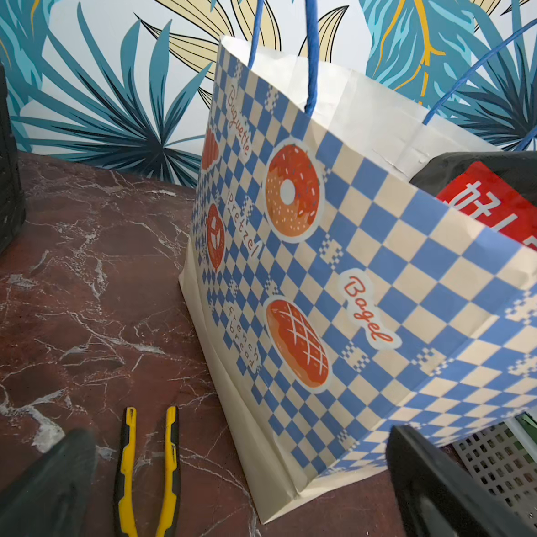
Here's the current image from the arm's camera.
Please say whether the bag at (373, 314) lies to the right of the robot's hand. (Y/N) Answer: Y
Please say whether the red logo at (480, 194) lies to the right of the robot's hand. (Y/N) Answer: Y
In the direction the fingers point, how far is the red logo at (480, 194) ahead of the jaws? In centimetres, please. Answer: 15.0 cm
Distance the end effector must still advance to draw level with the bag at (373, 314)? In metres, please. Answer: 0.045 m
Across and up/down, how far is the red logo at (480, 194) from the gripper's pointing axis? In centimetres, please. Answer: 16.8 cm right and 3.2 cm up
